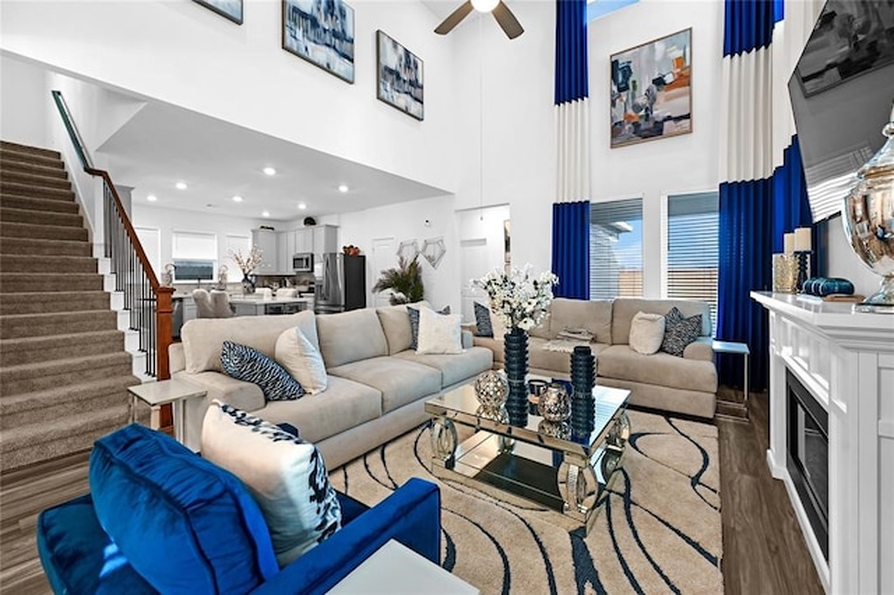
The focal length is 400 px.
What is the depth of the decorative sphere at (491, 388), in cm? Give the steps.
Opposite edges: (491, 370), (491, 406)
True size: about 21.4 cm
Apparent size = 406 - 370 = 36 px
Distance from the camera = focal length * true size / apparent size = 400 * 21.4 / 36 = 237.8 cm
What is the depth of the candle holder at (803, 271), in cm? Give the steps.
Opposite edges: (799, 251), (801, 291)
True size: about 24.6 cm
Apparent size = sqrt((801 - 799)^2 + (291 - 251)^2) = 40 px
Distance from the camera = focal length * true size / apparent size = 400 * 24.6 / 40 = 246.0 cm
